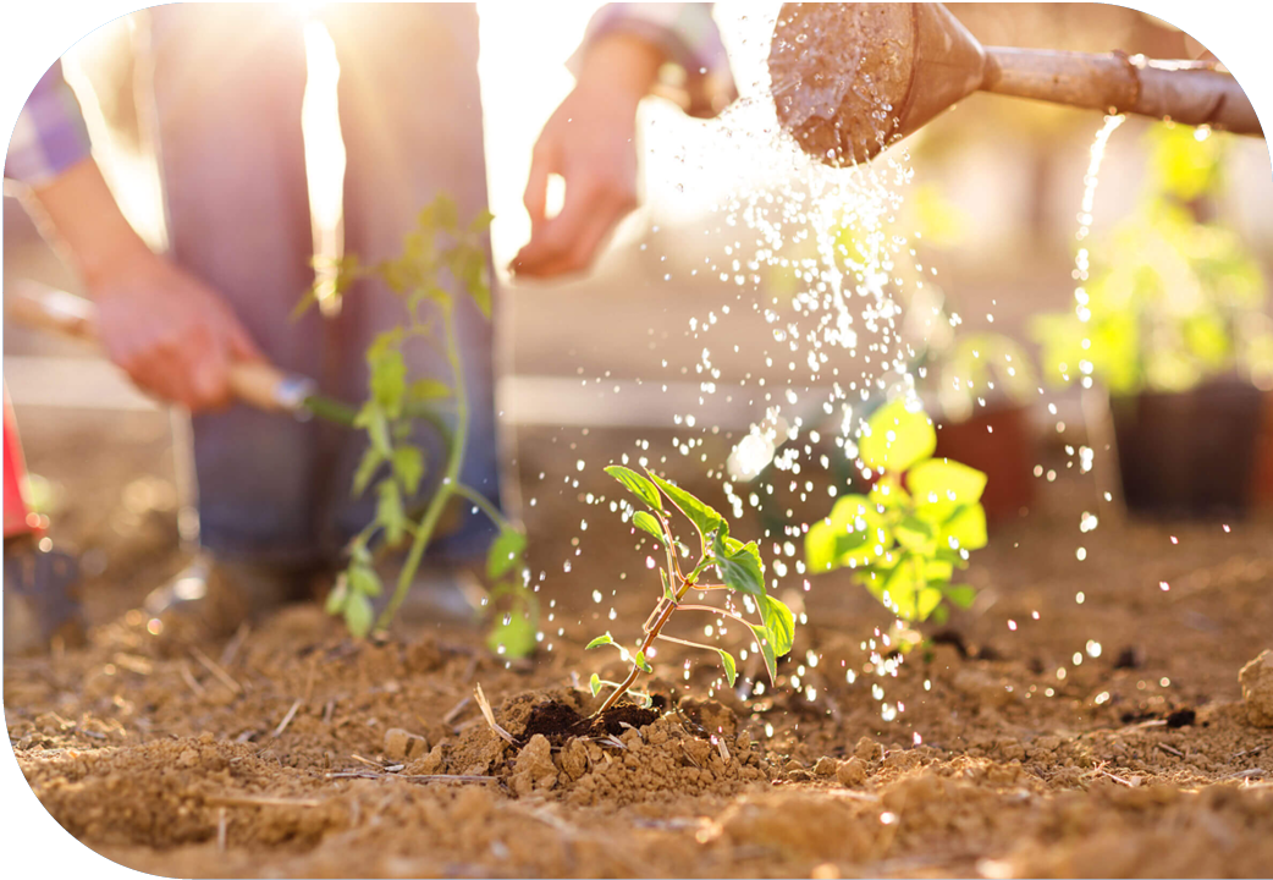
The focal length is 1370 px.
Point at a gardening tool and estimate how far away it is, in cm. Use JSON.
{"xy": [242, 374], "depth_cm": 89.0}
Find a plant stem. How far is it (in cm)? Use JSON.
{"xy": [447, 479], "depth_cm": 76.4}
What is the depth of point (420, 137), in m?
0.910
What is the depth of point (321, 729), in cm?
70.0
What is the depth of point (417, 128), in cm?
90.9
